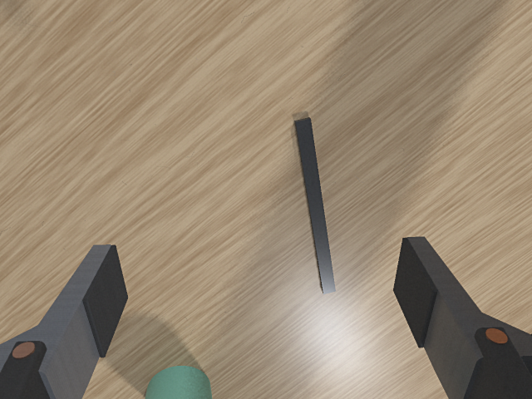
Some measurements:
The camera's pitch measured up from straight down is 25 deg.
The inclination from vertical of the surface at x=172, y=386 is 4 deg.
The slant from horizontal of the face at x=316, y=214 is 0 deg.
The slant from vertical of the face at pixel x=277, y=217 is 90 deg.
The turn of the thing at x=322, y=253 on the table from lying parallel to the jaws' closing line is 80 deg.
